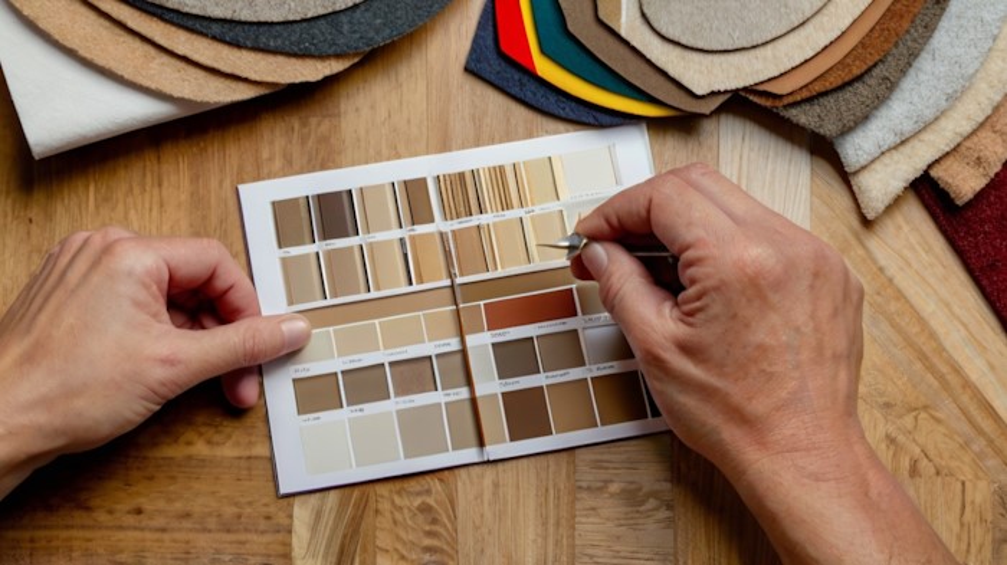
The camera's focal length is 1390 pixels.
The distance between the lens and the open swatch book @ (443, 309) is 70.2 centimeters.
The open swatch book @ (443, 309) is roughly 22.0 centimeters across.
